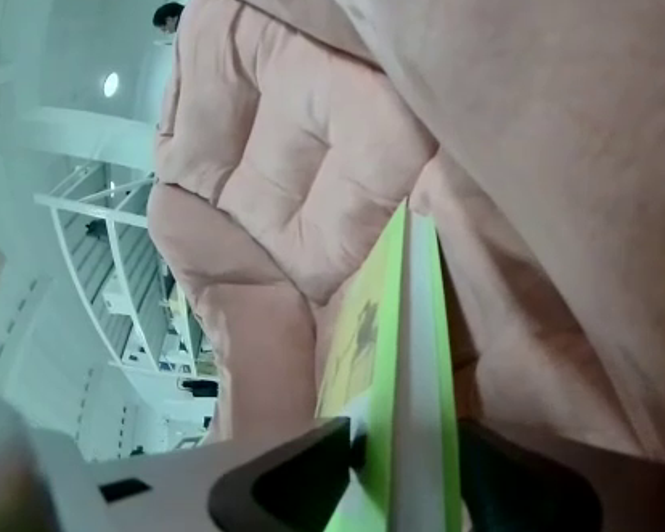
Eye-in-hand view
Prompt: Say which is more distant from the camera: point column 476, row 290 or point column 331, row 238.
Response: point column 331, row 238

Prompt: Does the gap between the lens and point column 182, row 227 exceed 25cm?
Response: yes

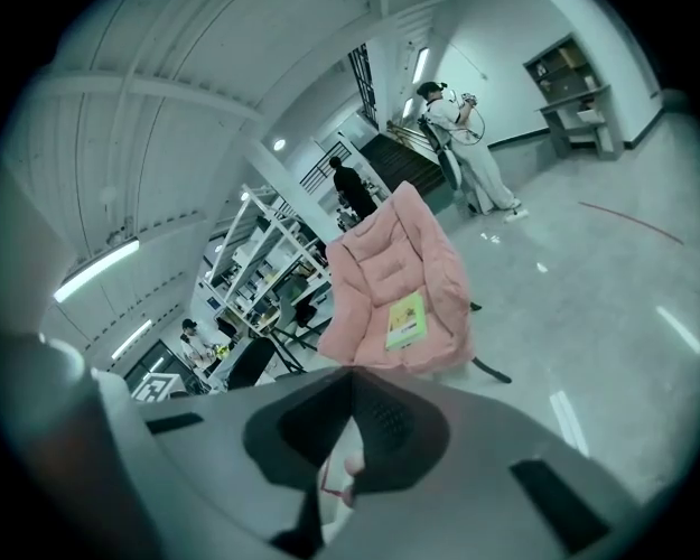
Prompt: Say which is more distant from the camera: point column 259, row 167 or point column 456, row 318.
Response: point column 259, row 167

Prompt: Does the gap between the lens and point column 410, row 188 exceed 40cm?
Response: yes

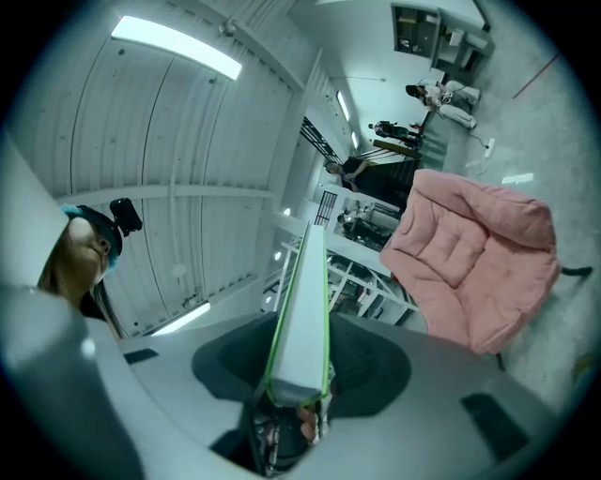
Prompt: Say which is more distant from the camera: point column 220, row 245 or point column 349, row 129.
Response: point column 349, row 129

Prompt: Does the gap between the lens and point column 190, row 282 exceed 70cm?
Response: yes

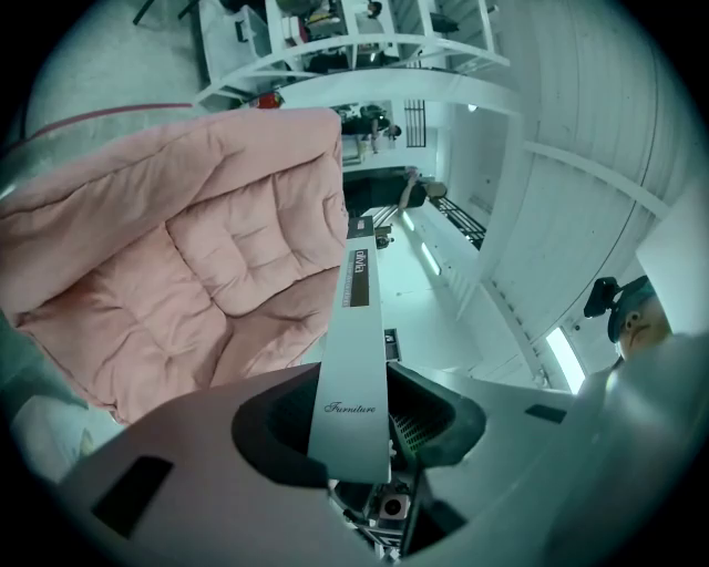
Prompt: Say which is more distant from the camera: point column 253, row 198 or point column 487, row 320.
Response: point column 487, row 320

Prompt: Does the gap between the lens and point column 496, row 246 exceed 110cm?
Response: yes

